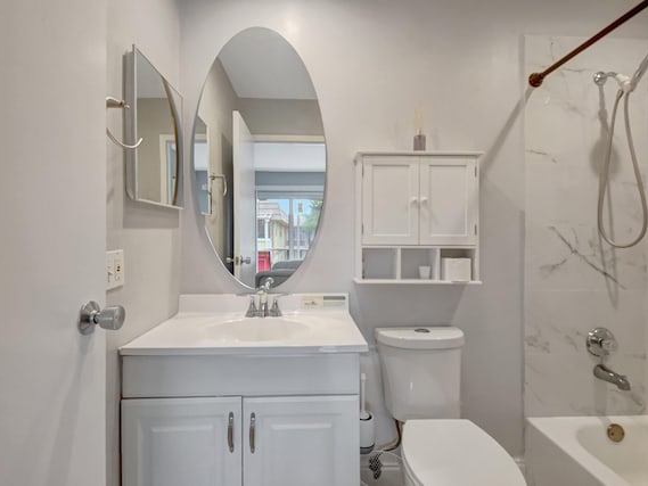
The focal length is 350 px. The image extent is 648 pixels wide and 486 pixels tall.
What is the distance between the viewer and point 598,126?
1666 millimetres

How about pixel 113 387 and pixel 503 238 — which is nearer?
pixel 113 387

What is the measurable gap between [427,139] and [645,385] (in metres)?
1.58

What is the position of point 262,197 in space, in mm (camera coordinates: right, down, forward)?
(-291, -216, 1642)

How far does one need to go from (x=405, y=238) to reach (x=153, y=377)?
3.58 feet

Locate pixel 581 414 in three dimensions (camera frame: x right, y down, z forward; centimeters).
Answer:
(123, 82, 166)

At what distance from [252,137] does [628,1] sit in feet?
6.42

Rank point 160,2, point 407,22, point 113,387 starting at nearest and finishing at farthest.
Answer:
point 113,387
point 160,2
point 407,22

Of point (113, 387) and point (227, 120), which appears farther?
point (227, 120)

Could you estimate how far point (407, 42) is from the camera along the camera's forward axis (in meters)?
1.66

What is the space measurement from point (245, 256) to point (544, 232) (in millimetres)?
1442

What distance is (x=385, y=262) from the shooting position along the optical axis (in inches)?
65.5

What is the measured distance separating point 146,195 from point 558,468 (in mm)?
1927

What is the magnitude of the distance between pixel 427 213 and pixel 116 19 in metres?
1.32

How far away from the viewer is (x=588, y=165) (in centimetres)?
167

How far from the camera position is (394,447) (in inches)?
63.8

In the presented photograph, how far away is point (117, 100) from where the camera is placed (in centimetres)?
103

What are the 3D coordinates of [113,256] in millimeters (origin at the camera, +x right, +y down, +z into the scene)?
(-645, 42, 1061)

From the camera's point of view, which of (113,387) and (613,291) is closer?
(113,387)

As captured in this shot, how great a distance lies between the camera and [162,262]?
4.70ft

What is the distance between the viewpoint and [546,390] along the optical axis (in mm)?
1665

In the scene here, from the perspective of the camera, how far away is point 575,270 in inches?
65.8

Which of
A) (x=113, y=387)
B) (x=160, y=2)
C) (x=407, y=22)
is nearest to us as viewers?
(x=113, y=387)
